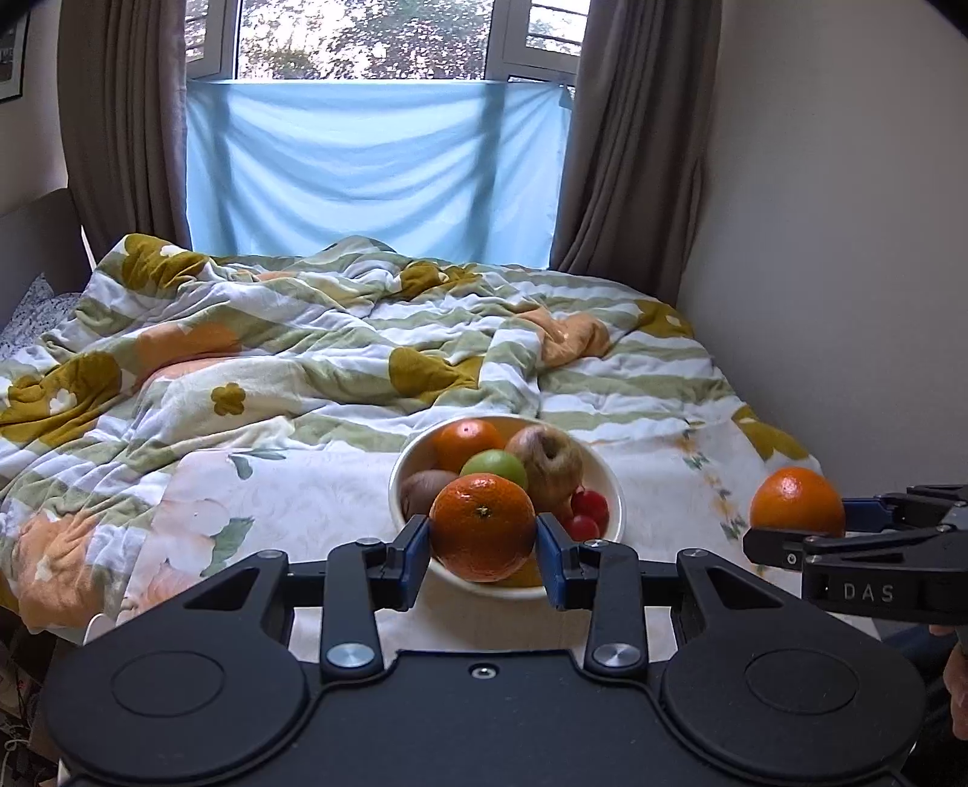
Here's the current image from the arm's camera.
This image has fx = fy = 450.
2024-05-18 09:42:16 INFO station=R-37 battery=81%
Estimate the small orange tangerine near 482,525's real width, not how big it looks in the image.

1.2 in

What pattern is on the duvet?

Stripes with large flowers

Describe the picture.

A black gripper holds an orange fruit over a bowl of fruit at the end of a bed with a flowery striped duvet, while a second gripper on the right holds another orange fruit.

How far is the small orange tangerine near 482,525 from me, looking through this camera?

5.0 in

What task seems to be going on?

Grippers are picking up orange fruits or placing them in a bowl.

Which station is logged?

R-37

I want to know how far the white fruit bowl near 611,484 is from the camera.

15.2 in

